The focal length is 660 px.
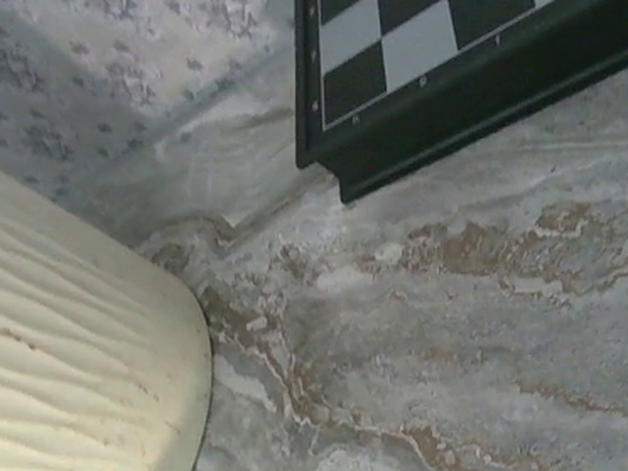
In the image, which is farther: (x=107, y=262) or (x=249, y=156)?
(x=249, y=156)

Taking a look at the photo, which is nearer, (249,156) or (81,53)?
(249,156)

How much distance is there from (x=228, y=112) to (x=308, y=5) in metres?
0.117

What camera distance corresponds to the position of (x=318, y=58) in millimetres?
388

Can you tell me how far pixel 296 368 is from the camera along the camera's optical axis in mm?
349

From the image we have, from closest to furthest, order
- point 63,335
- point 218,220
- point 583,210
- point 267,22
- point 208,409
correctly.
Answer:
point 583,210, point 63,335, point 208,409, point 218,220, point 267,22

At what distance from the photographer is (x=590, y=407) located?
0.788 ft

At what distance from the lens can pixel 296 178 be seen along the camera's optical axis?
0.422 metres

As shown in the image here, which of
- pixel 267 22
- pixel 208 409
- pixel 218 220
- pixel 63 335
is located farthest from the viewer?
pixel 267 22

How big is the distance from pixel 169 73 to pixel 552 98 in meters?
0.340

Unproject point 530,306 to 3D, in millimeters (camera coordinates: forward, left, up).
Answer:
(276, -93, -30)

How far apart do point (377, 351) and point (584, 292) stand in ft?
0.338

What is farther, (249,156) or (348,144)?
(249,156)

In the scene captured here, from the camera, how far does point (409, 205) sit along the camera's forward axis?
0.349m

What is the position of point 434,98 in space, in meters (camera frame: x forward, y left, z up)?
(0.318, -0.058, 0.065)

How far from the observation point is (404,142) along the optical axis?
34.3 centimetres

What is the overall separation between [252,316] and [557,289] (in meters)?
0.185

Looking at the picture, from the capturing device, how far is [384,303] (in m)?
0.330

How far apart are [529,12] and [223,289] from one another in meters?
0.236

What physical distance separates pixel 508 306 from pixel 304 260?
0.135m

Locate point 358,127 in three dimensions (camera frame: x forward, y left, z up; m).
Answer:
(0.338, -0.023, 0.054)

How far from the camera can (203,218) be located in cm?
47.0

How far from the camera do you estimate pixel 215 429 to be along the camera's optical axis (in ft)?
1.207
